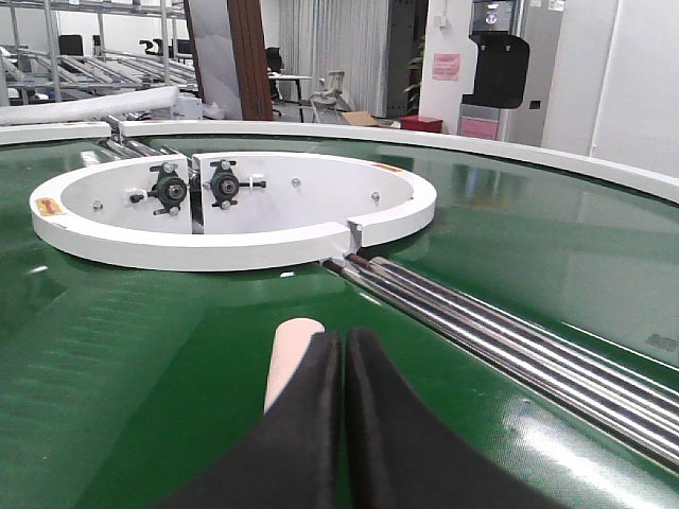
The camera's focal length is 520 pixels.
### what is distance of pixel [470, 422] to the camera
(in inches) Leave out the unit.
15.4

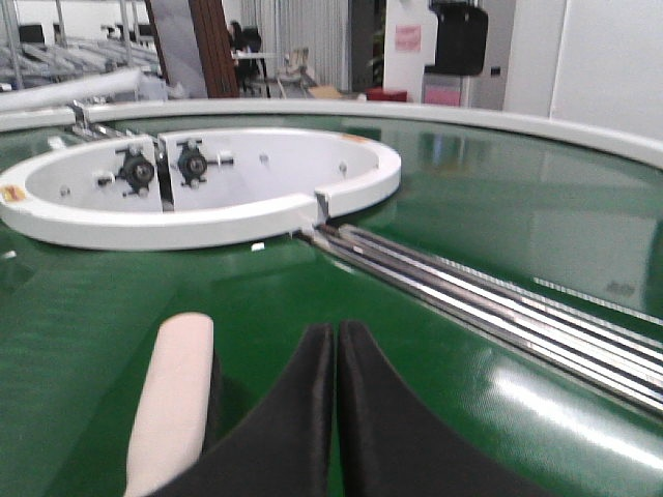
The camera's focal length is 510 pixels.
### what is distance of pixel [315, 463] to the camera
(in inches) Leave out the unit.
2.6

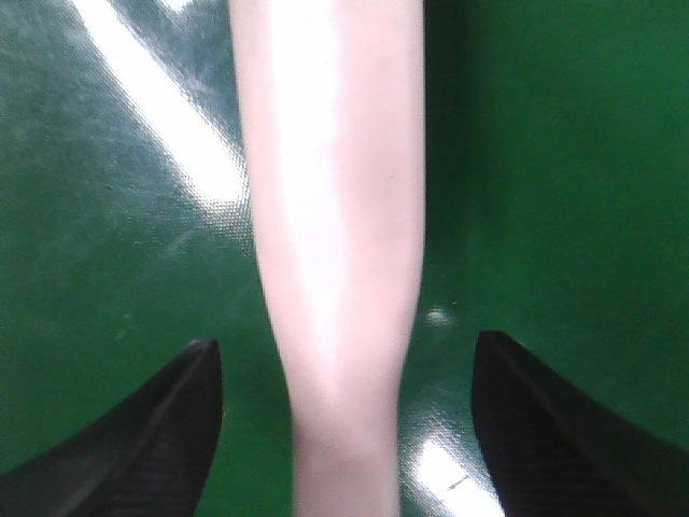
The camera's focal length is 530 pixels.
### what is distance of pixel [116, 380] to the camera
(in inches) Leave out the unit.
7.4

